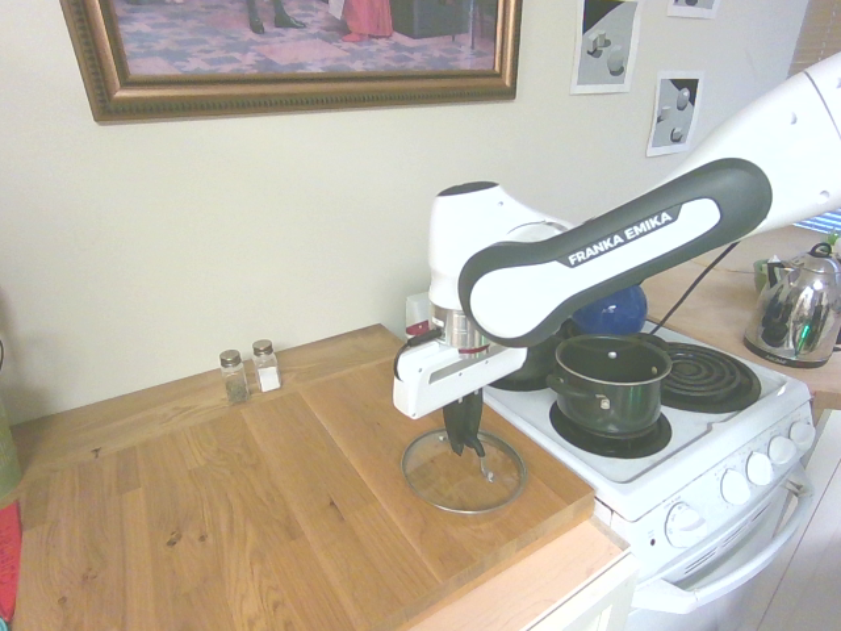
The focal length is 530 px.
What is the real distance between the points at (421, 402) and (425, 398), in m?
0.007
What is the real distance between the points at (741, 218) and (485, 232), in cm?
23.6
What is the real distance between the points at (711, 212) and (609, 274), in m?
0.085
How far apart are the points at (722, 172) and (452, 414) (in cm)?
40.7
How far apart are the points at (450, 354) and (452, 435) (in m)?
0.141
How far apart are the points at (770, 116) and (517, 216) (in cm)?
22.6
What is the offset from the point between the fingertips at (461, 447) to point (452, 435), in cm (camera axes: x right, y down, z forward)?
-1.3, -2.0, -1.7
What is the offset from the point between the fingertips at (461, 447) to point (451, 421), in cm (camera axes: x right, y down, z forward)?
-1.6, -4.2, -3.2
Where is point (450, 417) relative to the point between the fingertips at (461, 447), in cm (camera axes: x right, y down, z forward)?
-1.8, -4.7, -3.4
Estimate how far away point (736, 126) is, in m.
0.406
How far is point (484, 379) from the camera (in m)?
0.664
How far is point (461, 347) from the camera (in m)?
0.601
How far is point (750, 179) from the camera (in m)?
0.379
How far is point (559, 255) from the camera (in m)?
0.435
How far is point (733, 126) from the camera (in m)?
0.408
